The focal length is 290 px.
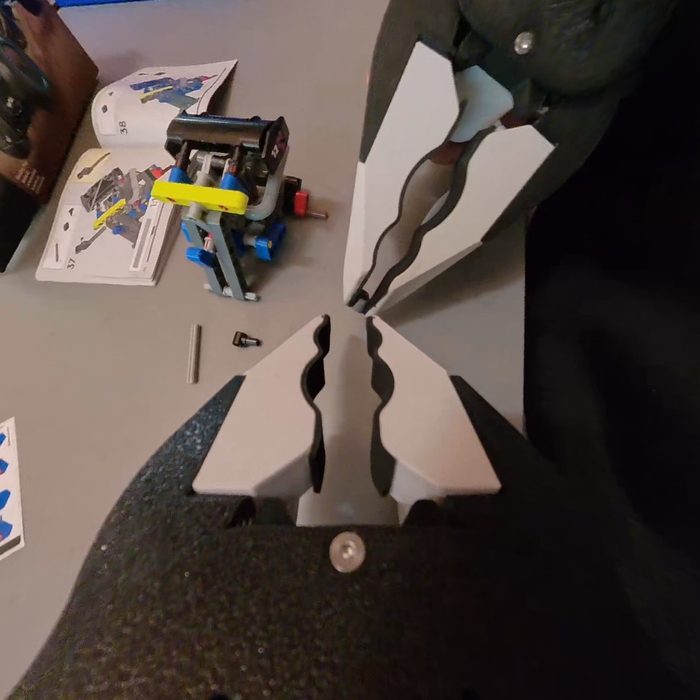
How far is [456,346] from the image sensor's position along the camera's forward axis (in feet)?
0.55

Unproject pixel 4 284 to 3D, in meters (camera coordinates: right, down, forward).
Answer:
(-0.268, -0.051, 0.228)

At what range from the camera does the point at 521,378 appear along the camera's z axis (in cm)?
15.8

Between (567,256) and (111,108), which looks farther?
(111,108)

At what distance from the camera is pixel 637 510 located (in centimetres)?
13.4

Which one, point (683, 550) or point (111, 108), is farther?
point (111, 108)

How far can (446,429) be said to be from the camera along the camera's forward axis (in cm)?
7.8

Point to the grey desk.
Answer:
[94, 341]

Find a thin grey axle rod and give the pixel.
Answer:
[194,353]

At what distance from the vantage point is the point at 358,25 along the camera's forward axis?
292 mm

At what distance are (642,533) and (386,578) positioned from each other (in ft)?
0.52

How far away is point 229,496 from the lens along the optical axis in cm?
6.2

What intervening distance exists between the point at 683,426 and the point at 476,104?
0.16m

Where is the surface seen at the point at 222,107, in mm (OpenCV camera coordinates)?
(-118, -225, 272)

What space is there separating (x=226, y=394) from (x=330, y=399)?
8.4cm

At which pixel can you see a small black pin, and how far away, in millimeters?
(246, 339), 180 millimeters

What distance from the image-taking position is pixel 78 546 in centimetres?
15.5

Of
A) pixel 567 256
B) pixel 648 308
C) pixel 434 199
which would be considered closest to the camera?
pixel 648 308

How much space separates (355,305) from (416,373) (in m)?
0.07

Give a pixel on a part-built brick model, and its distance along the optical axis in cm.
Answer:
(223, 197), 14.6 cm

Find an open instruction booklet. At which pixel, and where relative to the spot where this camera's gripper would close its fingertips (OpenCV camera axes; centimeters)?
[113, 212], offset (-18.2, -9.2, 7.4)

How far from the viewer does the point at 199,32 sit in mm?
326
